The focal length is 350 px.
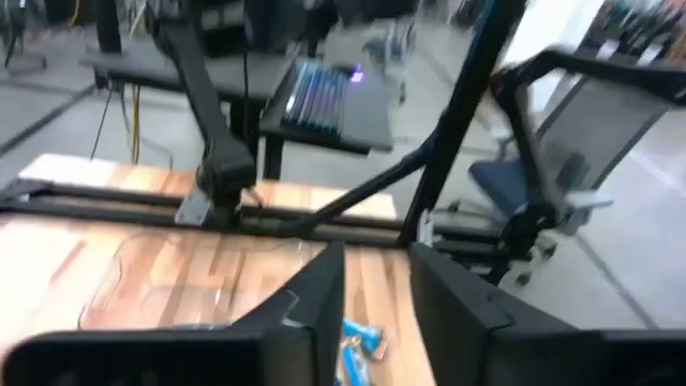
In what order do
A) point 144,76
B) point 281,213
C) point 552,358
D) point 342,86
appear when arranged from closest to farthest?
point 552,358 → point 281,213 → point 144,76 → point 342,86

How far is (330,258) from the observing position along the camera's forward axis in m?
0.092

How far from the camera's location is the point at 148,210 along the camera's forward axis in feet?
2.029

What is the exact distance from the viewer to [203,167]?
56.6 centimetres

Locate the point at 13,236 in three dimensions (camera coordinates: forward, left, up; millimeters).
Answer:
(552, 534, -63)

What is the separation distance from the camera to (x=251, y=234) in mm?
619

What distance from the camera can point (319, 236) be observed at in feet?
2.070

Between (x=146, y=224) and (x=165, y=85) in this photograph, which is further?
(x=165, y=85)

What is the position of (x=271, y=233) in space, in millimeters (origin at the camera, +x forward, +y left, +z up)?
(621, 133, -65)

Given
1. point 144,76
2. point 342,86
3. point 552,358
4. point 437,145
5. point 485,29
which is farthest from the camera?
point 342,86

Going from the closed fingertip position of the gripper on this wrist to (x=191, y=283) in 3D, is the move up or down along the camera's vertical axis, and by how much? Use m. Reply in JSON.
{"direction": "down", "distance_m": 0.117}

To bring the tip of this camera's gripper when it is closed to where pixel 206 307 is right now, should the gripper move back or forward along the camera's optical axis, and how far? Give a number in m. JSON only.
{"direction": "forward", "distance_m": 0.407}

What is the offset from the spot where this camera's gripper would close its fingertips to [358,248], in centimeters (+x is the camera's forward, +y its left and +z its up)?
(53.6, -1.3, -7.6)

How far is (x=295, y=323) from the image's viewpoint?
0.060 meters

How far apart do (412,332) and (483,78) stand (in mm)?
378

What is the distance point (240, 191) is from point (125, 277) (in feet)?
0.712

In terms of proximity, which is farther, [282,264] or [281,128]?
[281,128]

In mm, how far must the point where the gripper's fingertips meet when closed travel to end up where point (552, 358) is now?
68

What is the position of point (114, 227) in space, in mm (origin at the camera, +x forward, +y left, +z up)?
(598, 403, -54)

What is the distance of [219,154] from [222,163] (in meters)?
0.015

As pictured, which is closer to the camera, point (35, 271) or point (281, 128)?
point (35, 271)

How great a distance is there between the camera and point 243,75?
0.828 metres

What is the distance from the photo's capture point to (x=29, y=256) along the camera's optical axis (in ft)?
1.736

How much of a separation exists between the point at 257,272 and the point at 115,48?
0.663 meters

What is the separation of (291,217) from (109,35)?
0.624 metres

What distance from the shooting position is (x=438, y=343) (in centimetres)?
8.1

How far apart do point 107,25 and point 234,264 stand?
0.644 m
